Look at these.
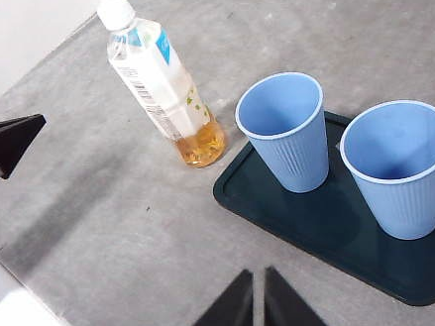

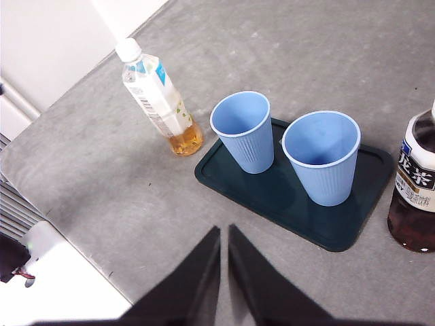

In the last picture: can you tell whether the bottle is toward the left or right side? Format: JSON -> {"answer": "left"}
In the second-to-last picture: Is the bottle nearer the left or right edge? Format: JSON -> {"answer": "left"}
